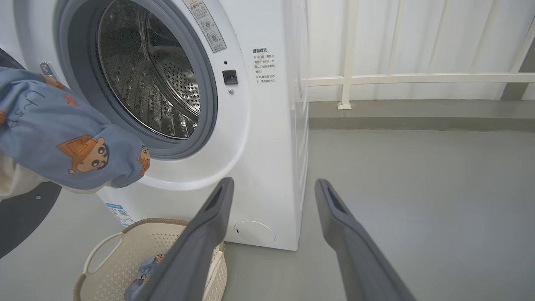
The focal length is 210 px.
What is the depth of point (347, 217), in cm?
7.8
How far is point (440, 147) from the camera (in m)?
0.852
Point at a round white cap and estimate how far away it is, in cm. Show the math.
Location: (254, 233)
Opposite edges: (234, 226), (274, 239)
Size in the image = sqrt((274 - 234)**2 + (239 - 226)**2) = 42 px
Actual size ~ 10.3 cm
Depth = focal length * actual size / size in the image = 210 * 10.3 / 42 = 51.5 cm
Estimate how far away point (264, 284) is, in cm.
48.8
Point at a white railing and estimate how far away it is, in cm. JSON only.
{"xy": [418, 78], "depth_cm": 98.0}
